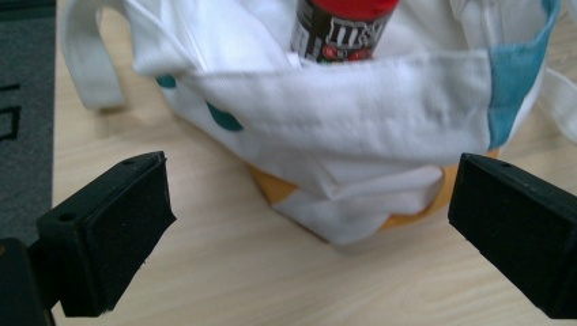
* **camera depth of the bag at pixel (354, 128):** 120 millimeters
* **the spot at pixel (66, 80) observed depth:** 216 millimeters
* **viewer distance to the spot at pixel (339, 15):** 184 millimeters
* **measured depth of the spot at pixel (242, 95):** 118 millimeters
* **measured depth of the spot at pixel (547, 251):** 66 millimeters
